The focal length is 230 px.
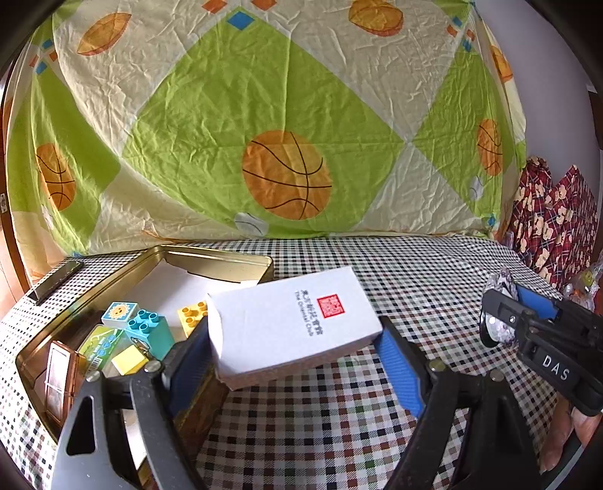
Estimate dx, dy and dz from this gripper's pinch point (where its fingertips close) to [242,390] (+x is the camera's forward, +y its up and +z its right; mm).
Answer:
(35, -75, -43)

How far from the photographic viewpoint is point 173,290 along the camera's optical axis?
0.274 m

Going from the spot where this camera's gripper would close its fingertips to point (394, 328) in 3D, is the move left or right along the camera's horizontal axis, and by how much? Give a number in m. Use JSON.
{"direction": "right", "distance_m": 0.046}

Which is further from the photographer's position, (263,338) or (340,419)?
(340,419)

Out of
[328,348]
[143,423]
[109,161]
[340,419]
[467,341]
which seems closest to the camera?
[143,423]

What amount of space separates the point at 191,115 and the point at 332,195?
284mm

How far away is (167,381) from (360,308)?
88mm

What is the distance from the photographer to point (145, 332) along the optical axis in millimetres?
157

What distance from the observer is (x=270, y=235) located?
44.2cm

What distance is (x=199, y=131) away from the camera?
31.1cm

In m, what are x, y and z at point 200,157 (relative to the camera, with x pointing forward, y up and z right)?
(0.332, 0.165, -0.155)

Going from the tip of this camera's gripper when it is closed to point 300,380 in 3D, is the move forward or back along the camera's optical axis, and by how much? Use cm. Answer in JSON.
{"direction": "forward", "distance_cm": 4.6}

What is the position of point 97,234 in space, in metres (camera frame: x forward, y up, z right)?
(0.347, 0.048, -0.411)

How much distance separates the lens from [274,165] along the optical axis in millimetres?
359

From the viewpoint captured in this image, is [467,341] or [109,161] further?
[109,161]

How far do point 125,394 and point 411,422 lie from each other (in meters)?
0.188

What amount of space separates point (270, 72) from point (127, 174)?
12.33 inches

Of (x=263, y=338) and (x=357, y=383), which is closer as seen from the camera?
(x=263, y=338)

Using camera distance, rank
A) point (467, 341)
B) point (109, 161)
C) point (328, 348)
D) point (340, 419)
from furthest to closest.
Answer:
point (109, 161), point (467, 341), point (340, 419), point (328, 348)

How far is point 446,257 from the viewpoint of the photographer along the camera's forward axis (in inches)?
15.15

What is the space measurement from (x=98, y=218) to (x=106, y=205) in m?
0.036

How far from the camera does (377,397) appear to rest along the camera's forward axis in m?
0.156

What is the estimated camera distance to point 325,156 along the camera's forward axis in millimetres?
365

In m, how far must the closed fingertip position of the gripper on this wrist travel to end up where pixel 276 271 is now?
0.217

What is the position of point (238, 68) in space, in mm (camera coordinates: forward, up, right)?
(272, 307, -91)

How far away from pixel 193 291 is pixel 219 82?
32.6 centimetres

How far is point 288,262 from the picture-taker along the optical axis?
371 mm
